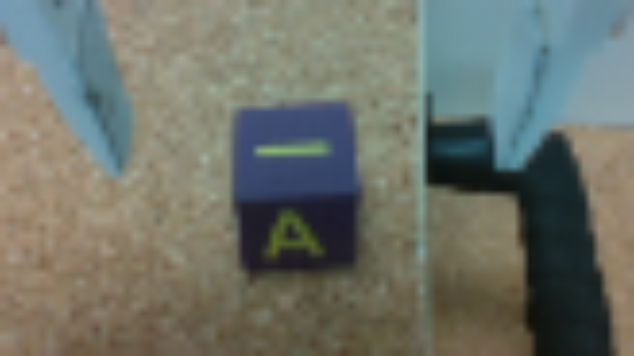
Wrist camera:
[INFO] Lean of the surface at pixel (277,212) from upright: 0°
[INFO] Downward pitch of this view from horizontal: 51°
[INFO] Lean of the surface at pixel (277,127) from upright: 88°
